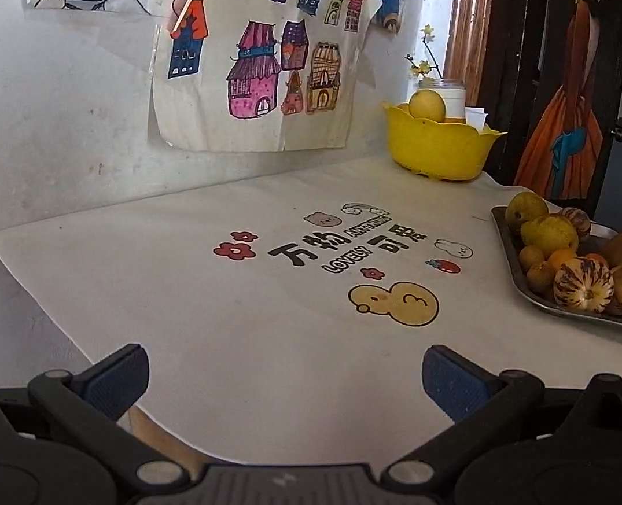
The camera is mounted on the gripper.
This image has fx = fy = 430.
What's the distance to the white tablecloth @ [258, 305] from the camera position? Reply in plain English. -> I'd say 258 mm.
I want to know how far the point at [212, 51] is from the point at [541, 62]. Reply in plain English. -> 910 mm
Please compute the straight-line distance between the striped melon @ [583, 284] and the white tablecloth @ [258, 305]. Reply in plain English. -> ~246 mm
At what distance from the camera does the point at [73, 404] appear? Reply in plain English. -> Depth: 75 mm.
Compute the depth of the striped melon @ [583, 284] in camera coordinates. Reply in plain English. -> It's 286 mm away.
